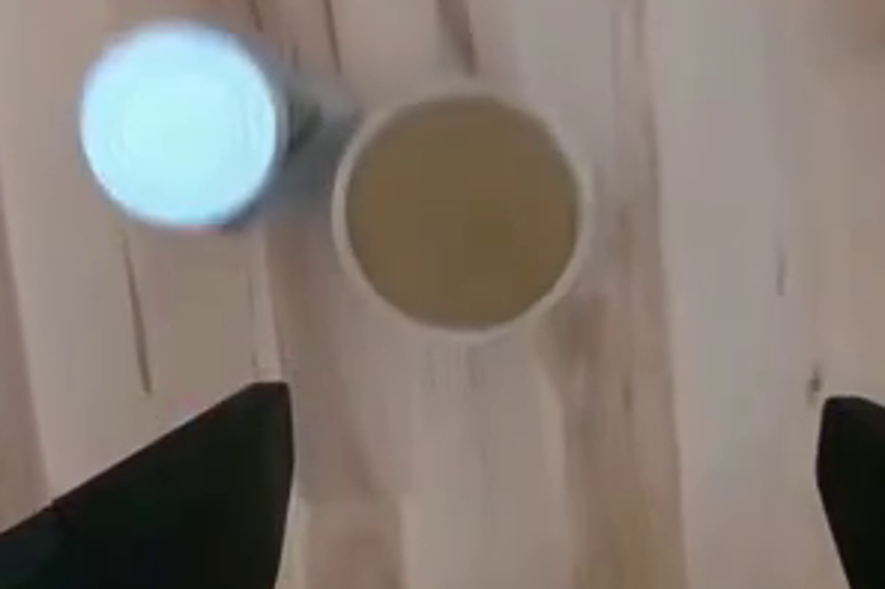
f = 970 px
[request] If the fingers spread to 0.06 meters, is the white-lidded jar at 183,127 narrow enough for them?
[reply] Yes.
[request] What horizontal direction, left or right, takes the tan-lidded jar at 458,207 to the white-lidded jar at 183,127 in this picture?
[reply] Left.
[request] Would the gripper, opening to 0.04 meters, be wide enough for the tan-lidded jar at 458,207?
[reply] No.
